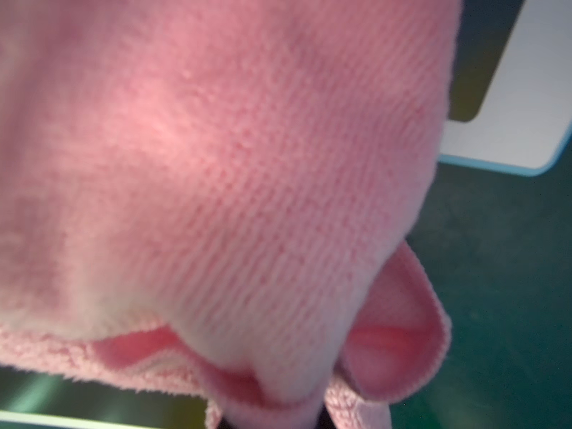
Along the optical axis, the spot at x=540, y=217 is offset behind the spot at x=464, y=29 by 2.9 cm.
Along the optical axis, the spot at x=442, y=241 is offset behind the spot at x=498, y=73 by 2.3 cm.
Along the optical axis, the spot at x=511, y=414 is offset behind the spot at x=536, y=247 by 3.6 cm.
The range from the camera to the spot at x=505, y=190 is 9.1 cm.
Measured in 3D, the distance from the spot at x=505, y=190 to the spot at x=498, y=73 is 3.8 cm.
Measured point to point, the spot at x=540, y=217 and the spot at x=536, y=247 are 1.2 cm apart.
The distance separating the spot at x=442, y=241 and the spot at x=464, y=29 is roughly 6.3 cm.
